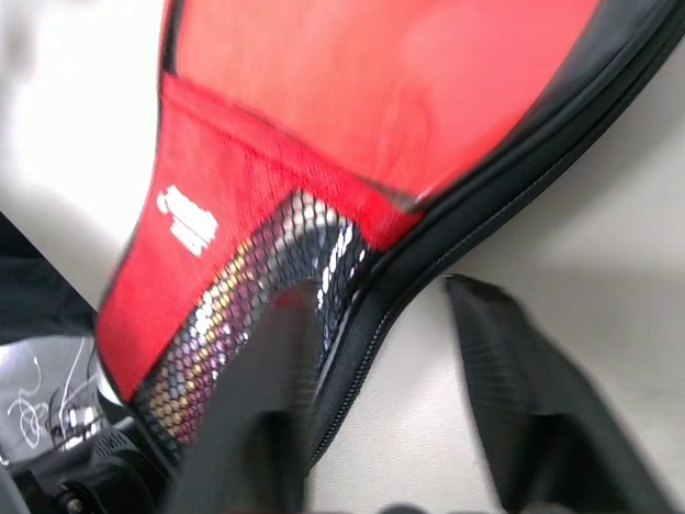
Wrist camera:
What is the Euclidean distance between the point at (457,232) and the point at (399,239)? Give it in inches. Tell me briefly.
0.5 in

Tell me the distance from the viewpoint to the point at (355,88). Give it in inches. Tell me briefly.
About 4.4 in.

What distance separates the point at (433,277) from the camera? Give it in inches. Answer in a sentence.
That's 4.4 in.

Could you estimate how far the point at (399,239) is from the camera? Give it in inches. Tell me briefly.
4.1 in.

